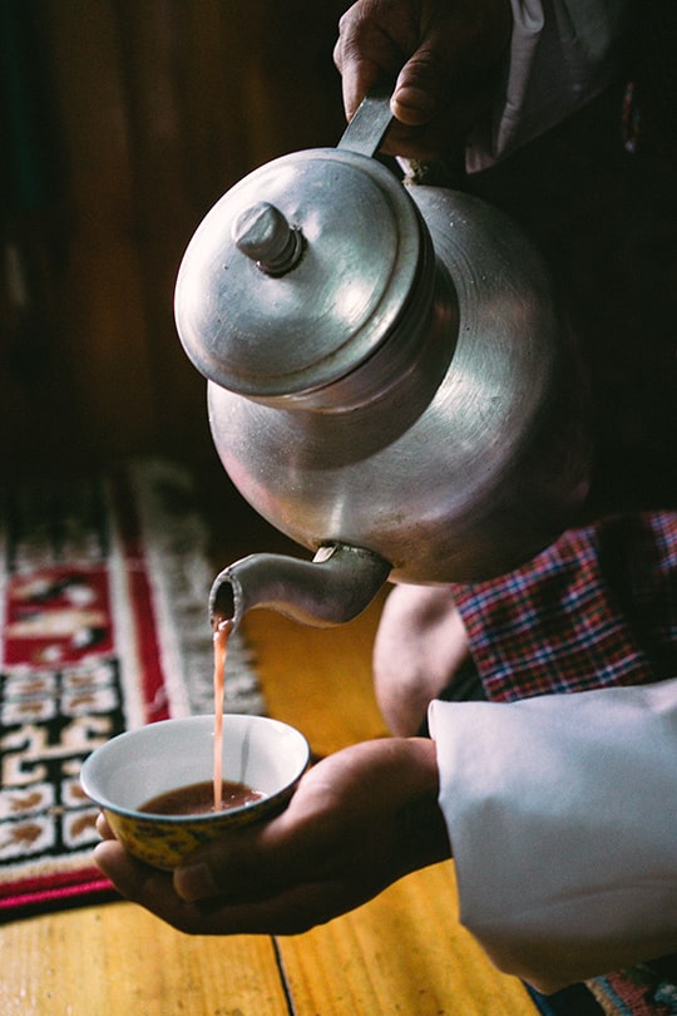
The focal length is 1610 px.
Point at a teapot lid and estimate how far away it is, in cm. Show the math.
Pixel: (299, 272)
Edge pixels: (203, 373), (394, 174)
Apparent size = sqrt((394 - 203)^2 + (373 - 174)^2) = 276 px
Actual size: about 12.6 cm
Distance = focal length * actual size / apparent size = 1610 * 12.6 / 276 = 73.5 cm
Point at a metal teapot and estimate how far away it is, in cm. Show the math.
Pixel: (379, 378)
Edge pixels: (307, 152), (443, 581)
Apparent size = sqrt((443 - 307)^2 + (581 - 152)^2) = 450 px
Actual size: about 22.3 cm
Distance = focal length * actual size / apparent size = 1610 * 22.3 / 450 = 79.8 cm
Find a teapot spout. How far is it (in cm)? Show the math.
Pixel: (301, 586)
Edge pixels: (209, 595), (386, 577)
Apparent size = sqrt((386 - 209)^2 + (595 - 577)^2) = 178 px
Actual size: about 8.5 cm
Distance = focal length * actual size / apparent size = 1610 * 8.5 / 178 = 76.9 cm
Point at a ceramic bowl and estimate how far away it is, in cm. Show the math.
Pixel: (186, 767)
Edge pixels: (95, 802), (309, 749)
Apparent size = sqrt((309 - 95)^2 + (802 - 749)^2) = 220 px
Actual size: about 11.3 cm
Distance = focal length * actual size / apparent size = 1610 * 11.3 / 220 = 82.7 cm
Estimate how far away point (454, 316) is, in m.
0.818
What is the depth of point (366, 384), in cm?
76.2
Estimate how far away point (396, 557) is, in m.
0.825
